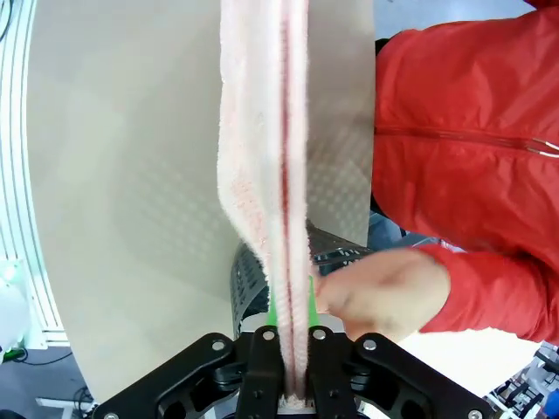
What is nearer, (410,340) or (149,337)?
(149,337)

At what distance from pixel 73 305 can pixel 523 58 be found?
29.87 inches

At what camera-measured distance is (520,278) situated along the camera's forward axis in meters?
0.303

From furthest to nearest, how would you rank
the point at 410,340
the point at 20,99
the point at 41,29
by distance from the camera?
the point at 410,340
the point at 20,99
the point at 41,29

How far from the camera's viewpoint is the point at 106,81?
0.398 metres

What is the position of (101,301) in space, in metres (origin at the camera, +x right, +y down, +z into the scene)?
(-0.313, 0.151, 0.478)

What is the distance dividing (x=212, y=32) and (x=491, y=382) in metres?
1.553

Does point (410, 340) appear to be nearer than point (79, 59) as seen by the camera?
No

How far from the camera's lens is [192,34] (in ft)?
1.372

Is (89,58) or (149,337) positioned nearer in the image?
(89,58)

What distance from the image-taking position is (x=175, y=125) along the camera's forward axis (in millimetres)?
449

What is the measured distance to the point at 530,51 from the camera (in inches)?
9.36

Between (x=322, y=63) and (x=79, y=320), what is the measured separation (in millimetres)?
628

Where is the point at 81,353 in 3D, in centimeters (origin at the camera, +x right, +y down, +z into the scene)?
(-38.6, 26.7, 48.6)

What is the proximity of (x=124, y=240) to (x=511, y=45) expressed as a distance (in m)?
0.613

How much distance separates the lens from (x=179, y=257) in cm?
50.2

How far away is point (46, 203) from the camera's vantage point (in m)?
0.411

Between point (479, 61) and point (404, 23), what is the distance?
57.79 inches

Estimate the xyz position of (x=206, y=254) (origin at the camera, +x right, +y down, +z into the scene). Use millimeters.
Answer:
(-124, 65, 515)

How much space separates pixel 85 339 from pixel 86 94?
432 mm

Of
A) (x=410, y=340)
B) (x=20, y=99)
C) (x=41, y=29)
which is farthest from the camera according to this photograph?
(x=410, y=340)

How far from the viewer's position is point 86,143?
412 mm

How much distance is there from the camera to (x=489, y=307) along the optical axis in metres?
0.286
